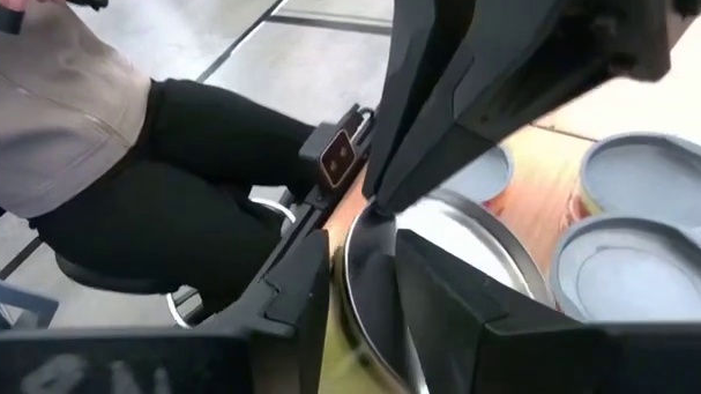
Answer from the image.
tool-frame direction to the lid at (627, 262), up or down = down
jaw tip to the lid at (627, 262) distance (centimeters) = 12
